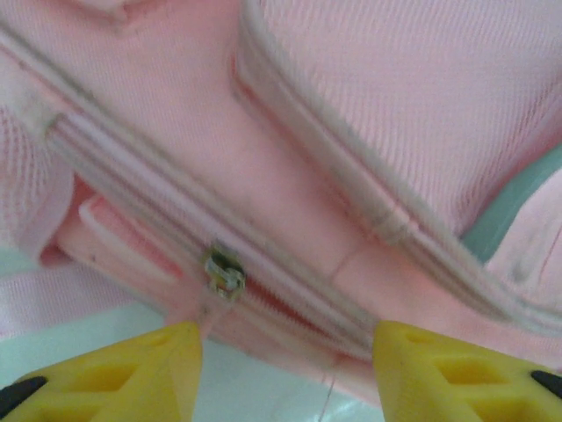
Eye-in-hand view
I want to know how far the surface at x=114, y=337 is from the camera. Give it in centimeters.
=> 14.3 centimeters
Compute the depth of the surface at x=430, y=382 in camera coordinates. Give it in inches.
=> 2.4 inches
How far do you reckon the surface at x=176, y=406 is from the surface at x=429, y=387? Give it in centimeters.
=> 5.3 centimeters
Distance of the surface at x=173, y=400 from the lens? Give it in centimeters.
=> 7.3 centimeters
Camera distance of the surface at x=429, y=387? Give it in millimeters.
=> 61 millimeters
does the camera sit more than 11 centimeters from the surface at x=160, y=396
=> nope
